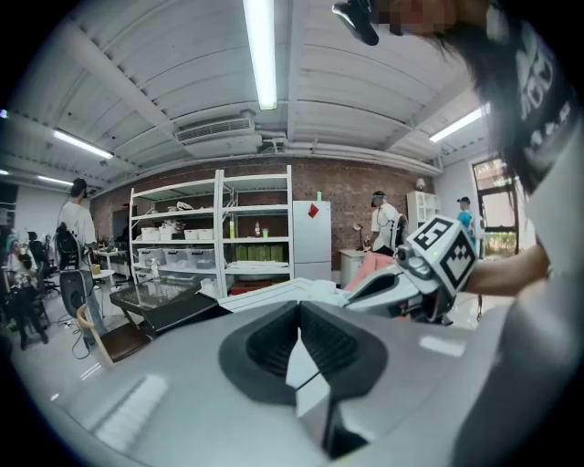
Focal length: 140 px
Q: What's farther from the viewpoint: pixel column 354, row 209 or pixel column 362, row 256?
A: pixel column 354, row 209
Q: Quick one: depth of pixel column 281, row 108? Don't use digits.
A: one hundred sixty-one centimetres
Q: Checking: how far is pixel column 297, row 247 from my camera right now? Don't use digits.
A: one hundred eighty-four centimetres
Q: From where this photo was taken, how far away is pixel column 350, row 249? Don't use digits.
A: two hundred fifty centimetres
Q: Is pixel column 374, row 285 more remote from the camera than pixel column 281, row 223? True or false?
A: false
